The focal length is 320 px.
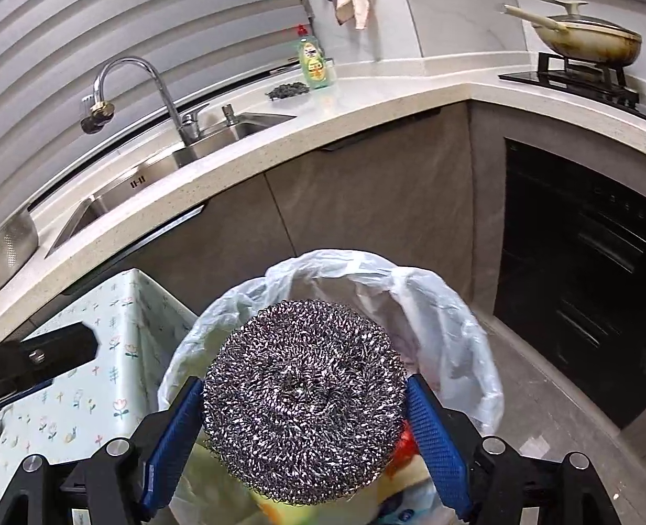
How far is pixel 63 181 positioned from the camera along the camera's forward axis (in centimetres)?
78.8

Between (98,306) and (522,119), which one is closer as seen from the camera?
(98,306)

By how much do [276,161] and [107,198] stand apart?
624 millimetres

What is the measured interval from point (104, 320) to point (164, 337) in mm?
84

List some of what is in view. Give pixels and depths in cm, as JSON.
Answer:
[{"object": "steel wool scrubber", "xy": [302, 402], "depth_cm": 10.0}]

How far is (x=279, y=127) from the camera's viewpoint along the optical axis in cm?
55.9

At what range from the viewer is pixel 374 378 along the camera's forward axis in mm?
105

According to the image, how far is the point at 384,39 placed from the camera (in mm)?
739

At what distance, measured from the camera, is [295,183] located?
550mm

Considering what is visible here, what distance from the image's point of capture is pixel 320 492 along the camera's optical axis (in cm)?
8.4

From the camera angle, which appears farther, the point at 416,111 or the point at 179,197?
the point at 416,111

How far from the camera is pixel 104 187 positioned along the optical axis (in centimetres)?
80.4

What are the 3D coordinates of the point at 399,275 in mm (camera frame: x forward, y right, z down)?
(249, 60, 9)

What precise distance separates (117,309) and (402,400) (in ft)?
1.24

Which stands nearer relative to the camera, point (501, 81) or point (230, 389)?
point (230, 389)

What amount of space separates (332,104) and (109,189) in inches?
26.39

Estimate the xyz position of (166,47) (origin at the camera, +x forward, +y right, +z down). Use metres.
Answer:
(0.775, -0.471, -0.699)

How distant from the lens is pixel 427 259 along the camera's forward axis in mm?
806
